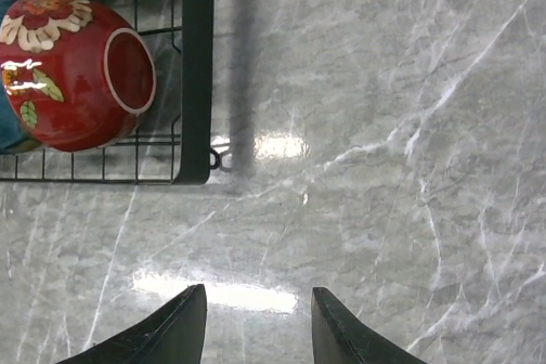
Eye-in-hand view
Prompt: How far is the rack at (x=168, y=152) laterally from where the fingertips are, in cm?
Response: left by 9.0 centimetres

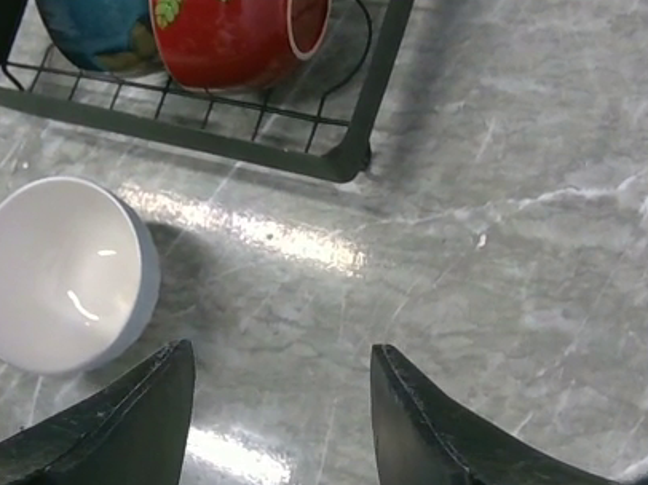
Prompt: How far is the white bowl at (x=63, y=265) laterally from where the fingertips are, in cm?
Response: left by 16.2 centimetres

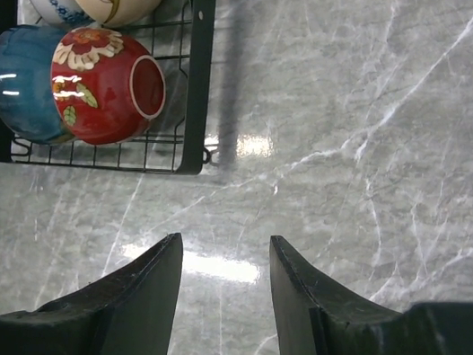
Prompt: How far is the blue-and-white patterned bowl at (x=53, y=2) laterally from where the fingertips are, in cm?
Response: left by 17.8 centimetres

